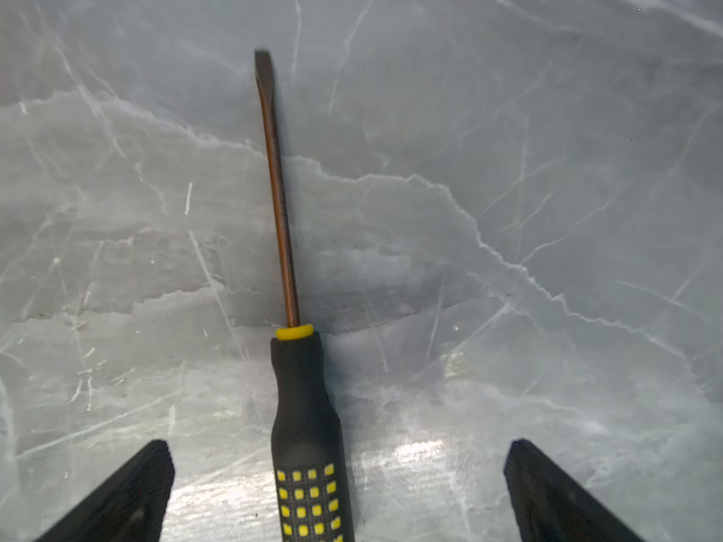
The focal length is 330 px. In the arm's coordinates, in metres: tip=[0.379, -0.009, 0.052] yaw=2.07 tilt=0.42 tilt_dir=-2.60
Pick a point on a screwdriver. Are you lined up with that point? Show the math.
Screwdriver: pixel (317, 537)
Spot straight below the gripper: (345, 395)
Offset right in the picture ~ -0.009 m
Offset up in the picture ~ -0.035 m
Picture right, in the arm's axes = (cos(yaw), sin(yaw)) = (cos(2.07), sin(2.07)) = (-0.479, 0.878)
Picture up, in the arm's axes = (-sin(yaw), cos(yaw)) = (-0.878, -0.479)
Move = offset right * picture right + offset up * picture up = -0.009 * (-0.479, 0.878) + (-0.035) * (-0.878, -0.479) = (0.035, 0.009) m
New position = tip + move = (0.379, -0.009) + (0.035, 0.009) = (0.414, 0.000) m
Length of the move = sqrt(0.035**2 + 0.009**2) = 0.036 m
Lined up (within 0.02 m)? 0.036 >= 0.02, so no
